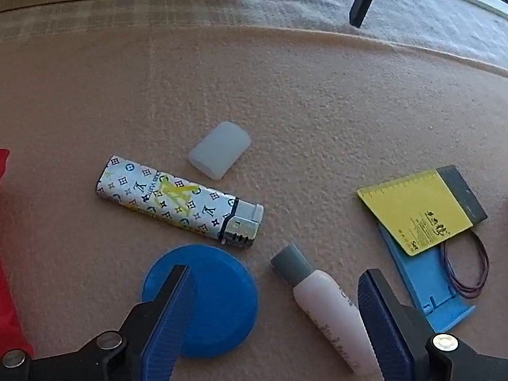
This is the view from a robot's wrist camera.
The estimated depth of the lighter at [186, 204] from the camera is 17.3 cm.
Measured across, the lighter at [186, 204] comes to 2.4 cm.
